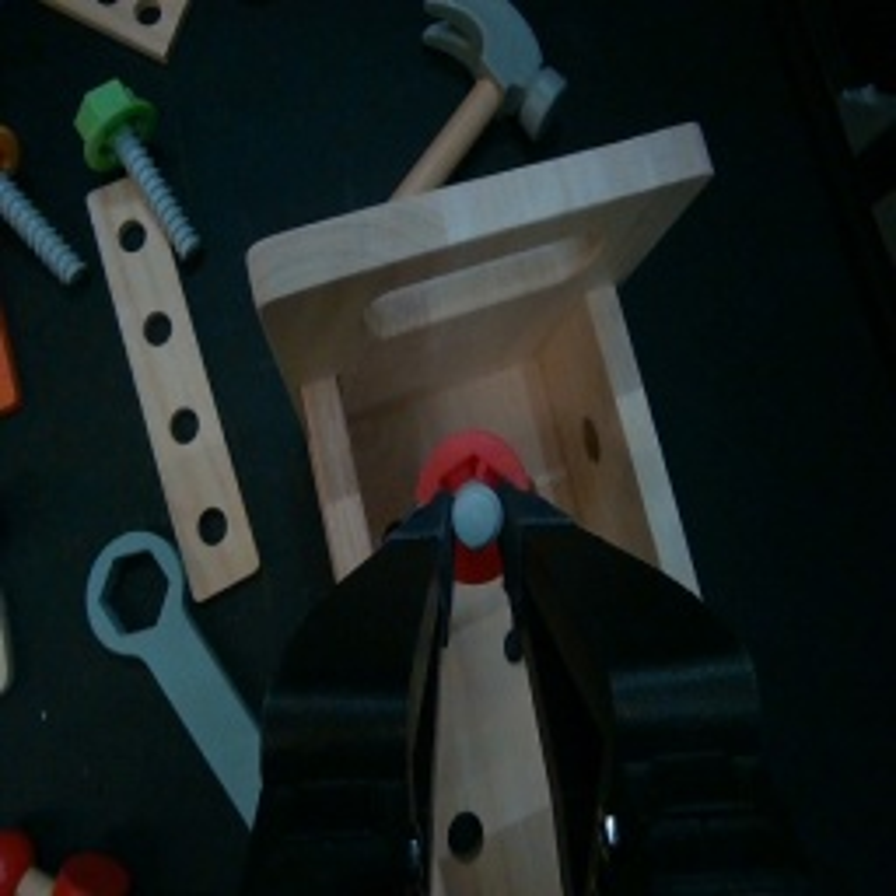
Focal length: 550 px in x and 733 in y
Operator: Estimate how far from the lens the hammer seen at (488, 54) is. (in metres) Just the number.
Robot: 0.259
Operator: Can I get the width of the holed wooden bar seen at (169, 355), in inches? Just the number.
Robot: 1.2
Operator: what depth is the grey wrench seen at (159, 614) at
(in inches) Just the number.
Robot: 9.1
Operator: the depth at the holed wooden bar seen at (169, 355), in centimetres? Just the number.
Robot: 24.4
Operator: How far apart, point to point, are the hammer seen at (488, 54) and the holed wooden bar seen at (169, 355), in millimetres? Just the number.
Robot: 180
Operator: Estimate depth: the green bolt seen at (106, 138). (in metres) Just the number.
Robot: 0.242
